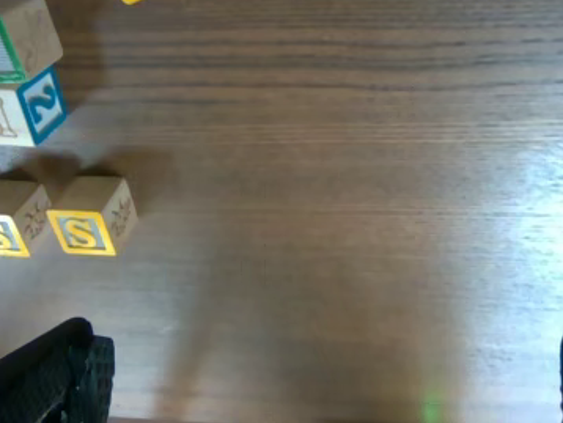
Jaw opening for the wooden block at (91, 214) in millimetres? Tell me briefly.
45 millimetres, roughly.

